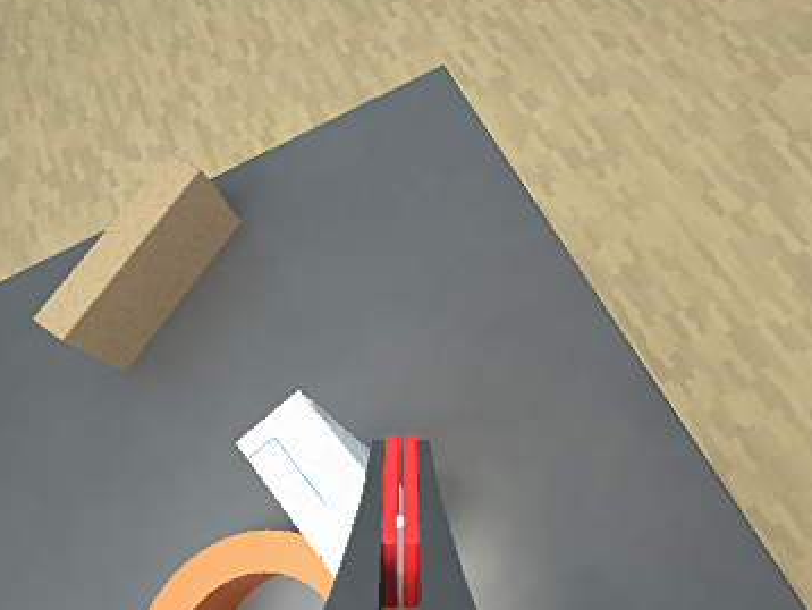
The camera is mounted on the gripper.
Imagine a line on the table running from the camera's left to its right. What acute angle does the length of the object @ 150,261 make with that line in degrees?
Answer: 57
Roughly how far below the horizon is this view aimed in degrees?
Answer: 64
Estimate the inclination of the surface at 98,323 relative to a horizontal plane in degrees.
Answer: 90
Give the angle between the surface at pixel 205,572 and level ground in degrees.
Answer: 0
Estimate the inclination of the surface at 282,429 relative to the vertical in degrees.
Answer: 90
